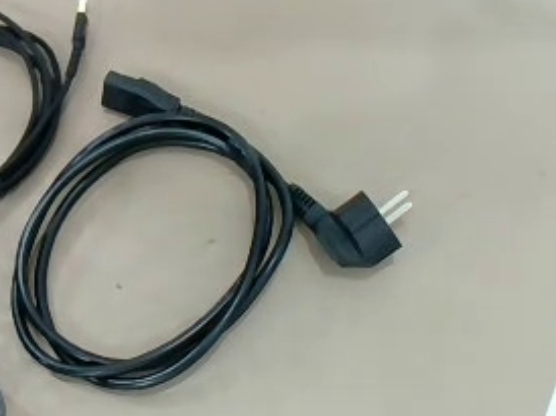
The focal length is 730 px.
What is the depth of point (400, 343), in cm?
37.8
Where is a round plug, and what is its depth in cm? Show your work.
Position in the image: (356, 232)
Edge pixels: (349, 267), (352, 198)
Size in pixels = sqrt((352 - 349)^2 + (267 - 198)^2) = 69 px
True size ≈ 3.6 cm
Distance = focal length * true size / size in pixels = 730 * 3.6 / 69 = 38.1 cm
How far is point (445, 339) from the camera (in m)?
0.38
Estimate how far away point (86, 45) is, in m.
0.45
